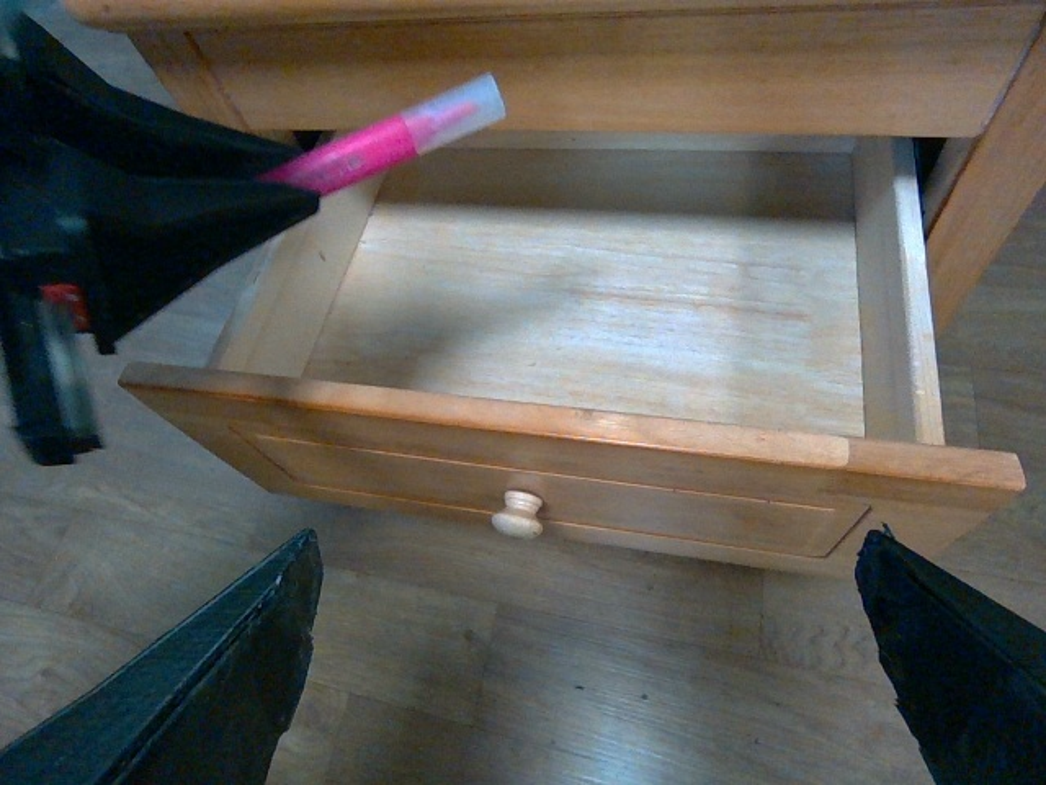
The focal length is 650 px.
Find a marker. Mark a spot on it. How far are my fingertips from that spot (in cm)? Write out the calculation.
Where the fingertips would meet: at (574, 546), depth ~ 10.0 cm
Marker: at (384, 138), depth ~ 22.8 cm
Forward = object depth - fingertip depth = 22.8 - 10.0 = 12.8 cm
Right of the fingertips ~ -5.7 cm
Down from the fingertips ~ -11.5 cm
Straight-line distance = sqrt(forward**2 + right**2 + down**2) = sqrt(12.8**2 + (-5.7)**2 + (-11.5)**2) = 18.1 cm
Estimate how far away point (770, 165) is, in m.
0.437
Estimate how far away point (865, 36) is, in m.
0.259
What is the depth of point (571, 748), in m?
0.549
